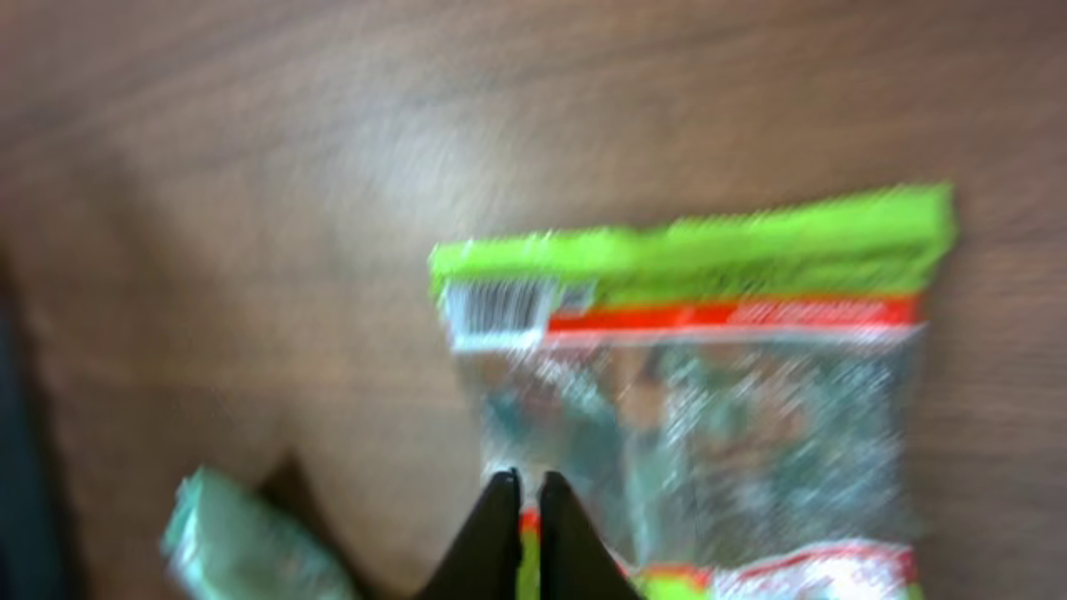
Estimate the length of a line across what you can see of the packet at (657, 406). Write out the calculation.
Physical span ≈ 13.4 cm
Edge pixels: (481, 417), (907, 392)
Span in the image = sqrt((907 - 481)^2 + (417 - 392)^2) = 427 px
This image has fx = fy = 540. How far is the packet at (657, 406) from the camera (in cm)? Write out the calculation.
Distance from the camera = focal length * physical span / span in the image = 540 * 13.4 / 427 = 16.9 cm
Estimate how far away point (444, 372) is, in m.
0.20
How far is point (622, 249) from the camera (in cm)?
17.0
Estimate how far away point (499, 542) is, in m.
0.07
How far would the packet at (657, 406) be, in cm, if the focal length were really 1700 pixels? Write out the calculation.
Distance from the camera = focal length * physical span / span in the image = 1700 * 13.4 / 427 = 53.3 cm
